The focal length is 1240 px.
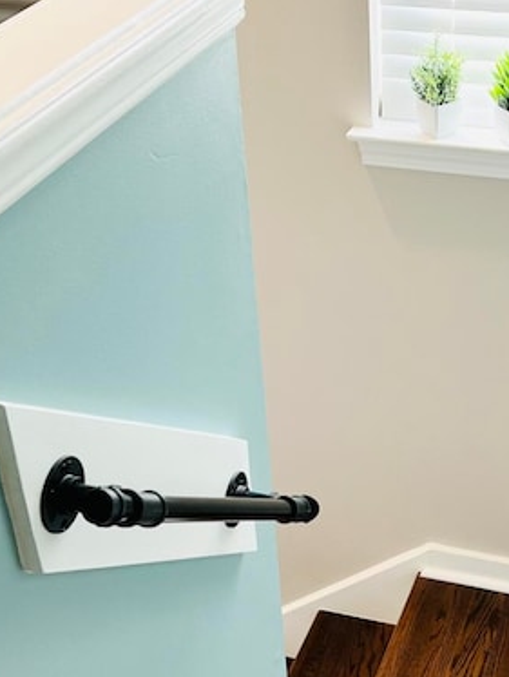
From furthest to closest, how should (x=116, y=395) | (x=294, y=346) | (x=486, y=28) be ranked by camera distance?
(x=294, y=346) → (x=486, y=28) → (x=116, y=395)

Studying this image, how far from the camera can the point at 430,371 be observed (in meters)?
2.77

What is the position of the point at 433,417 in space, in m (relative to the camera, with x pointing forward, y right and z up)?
(2.82, 0.41, -0.18)

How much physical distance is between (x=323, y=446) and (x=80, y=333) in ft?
6.17

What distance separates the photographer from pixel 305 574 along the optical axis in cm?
327

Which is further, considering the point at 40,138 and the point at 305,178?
the point at 305,178

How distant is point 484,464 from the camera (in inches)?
112

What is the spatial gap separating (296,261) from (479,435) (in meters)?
0.57

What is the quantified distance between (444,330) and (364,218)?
306mm

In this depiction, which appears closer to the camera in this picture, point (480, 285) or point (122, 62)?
point (122, 62)

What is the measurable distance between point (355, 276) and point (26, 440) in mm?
1697

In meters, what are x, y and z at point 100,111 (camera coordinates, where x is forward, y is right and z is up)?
(1.12, -0.13, 0.20)

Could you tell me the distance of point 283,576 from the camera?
3304mm

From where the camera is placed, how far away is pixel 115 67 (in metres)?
1.12

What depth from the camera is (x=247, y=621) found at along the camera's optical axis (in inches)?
68.1

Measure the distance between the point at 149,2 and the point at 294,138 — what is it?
139 cm

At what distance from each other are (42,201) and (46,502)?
0.27 metres

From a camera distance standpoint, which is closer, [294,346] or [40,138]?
[40,138]

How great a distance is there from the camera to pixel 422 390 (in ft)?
9.18

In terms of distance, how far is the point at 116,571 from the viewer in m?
1.33

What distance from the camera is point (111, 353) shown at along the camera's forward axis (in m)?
1.24

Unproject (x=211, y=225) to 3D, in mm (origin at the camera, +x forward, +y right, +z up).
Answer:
(1418, -48, 128)

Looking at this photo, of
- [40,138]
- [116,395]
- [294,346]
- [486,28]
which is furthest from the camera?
[294,346]
